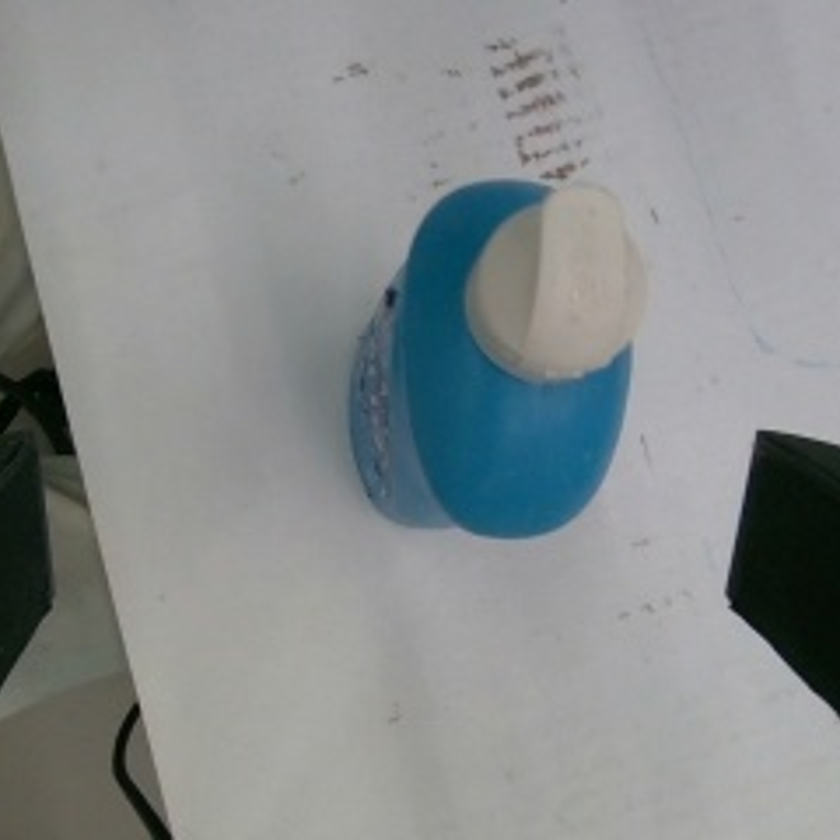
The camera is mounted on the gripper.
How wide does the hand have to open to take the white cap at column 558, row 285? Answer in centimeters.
3.2 cm
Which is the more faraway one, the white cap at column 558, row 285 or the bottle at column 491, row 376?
The bottle
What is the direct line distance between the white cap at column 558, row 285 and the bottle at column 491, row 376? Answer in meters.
0.028 m
